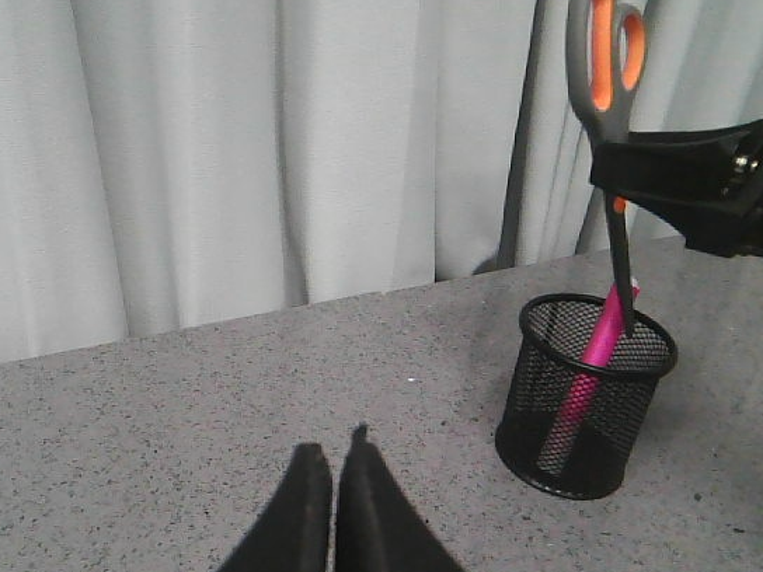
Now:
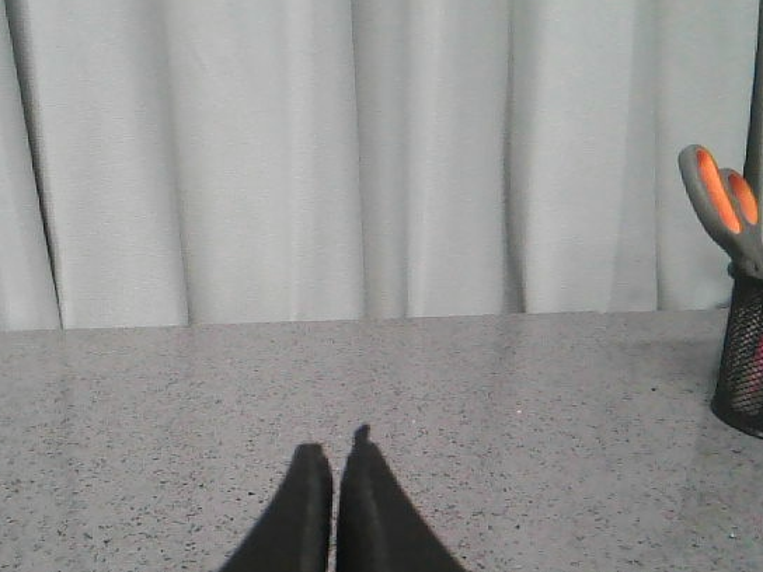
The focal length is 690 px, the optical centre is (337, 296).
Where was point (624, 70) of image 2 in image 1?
[409, 45]
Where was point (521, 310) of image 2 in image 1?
[304, 300]
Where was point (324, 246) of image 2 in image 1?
[65, 270]
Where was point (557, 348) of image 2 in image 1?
[346, 364]
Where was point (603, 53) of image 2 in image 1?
[387, 25]
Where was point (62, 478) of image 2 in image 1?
out of view
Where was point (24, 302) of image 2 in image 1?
out of view
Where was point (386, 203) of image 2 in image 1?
[140, 201]
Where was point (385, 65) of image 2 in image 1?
[120, 30]
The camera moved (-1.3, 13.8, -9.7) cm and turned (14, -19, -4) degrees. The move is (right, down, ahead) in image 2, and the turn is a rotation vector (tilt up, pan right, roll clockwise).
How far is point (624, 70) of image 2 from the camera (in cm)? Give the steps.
Same point in image 1: (409, 45)
Lens distortion: small
Corrected for the turn = (409, 45) rotated by (-14, 19, 4) degrees = (660, 224)
Parallax in y = 224 - 70 = 154 px
Pixels from centre = 224 - 296 = -72 px
Depth = (focal length * move down - pixels from centre * move ahead) / parallax = (690 * 13.8 - (-72) * (-9.7)) / 154 = (9522 - 698.4) / 154 = 8823.6 / 154 = 57.3 cm
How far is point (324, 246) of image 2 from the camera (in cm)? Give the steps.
Same point in image 1: (65, 270)
Lens distortion: small
Corrected for the turn = (65, 270) rotated by (-14, 19, 4) degrees = (302, 428)
Parallax in y = 428 - 246 = 182 px
Pixels from centre = 428 - 296 = 132 px
Depth = (focal length * move down - pixels from centre * move ahead) / parallax = (690 * 13.8 - 132 * (-9.7)) / 182 = (9522 - (-1280.4)) / 182 = 10802.4 / 182 = 59.4 cm
